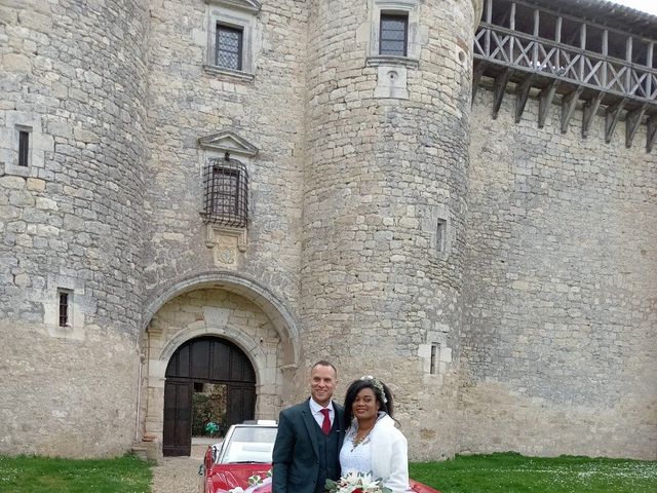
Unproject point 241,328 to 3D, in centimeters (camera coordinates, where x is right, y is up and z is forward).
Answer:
(-171, -161, 1706)

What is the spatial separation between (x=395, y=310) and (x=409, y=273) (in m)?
0.73

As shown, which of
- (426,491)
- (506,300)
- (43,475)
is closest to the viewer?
(426,491)

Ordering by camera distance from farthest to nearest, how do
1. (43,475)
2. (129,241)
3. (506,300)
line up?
1. (506,300)
2. (129,241)
3. (43,475)

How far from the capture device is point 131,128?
15.0m

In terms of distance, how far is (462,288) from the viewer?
17250mm

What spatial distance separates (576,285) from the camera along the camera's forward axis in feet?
66.9

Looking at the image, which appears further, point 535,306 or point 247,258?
point 535,306

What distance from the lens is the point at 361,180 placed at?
16.1 meters

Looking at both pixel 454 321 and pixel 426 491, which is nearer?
pixel 426 491

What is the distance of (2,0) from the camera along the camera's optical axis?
13383 mm

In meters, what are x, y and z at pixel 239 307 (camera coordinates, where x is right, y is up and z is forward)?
(-1.75, -1.21, 17.09)

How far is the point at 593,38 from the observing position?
70.5ft

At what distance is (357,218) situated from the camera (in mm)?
16000

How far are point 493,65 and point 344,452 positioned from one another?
51.2ft

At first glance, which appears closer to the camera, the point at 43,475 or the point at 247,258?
the point at 43,475

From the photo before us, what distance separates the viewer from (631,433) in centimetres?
2080

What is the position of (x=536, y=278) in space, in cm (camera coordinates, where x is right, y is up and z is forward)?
(477, -74, 1984)

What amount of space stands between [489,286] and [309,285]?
4788 mm

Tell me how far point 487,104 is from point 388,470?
16.0 meters

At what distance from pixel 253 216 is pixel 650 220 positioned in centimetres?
1079

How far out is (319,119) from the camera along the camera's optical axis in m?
16.9

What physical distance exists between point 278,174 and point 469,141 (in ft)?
13.4
